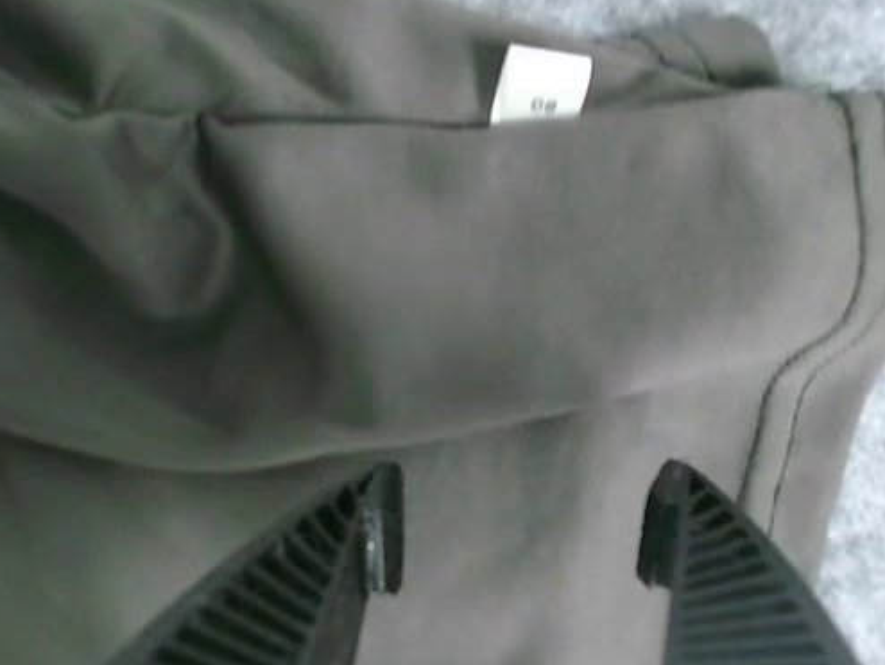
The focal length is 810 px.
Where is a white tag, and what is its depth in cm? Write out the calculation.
Pixel: (545, 85)
Opposite edges: (499, 82), (584, 97)
Size in pixels = √((584 − 499)² + (97 − 82)²) = 86 px
Real size ≈ 1.6 cm
Depth = focal length × real size ÷ size in pixels = 810 × 1.6 ÷ 86 = 15.1 cm
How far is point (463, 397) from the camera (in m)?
0.139
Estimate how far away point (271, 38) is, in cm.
15.5
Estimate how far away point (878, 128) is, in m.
0.150
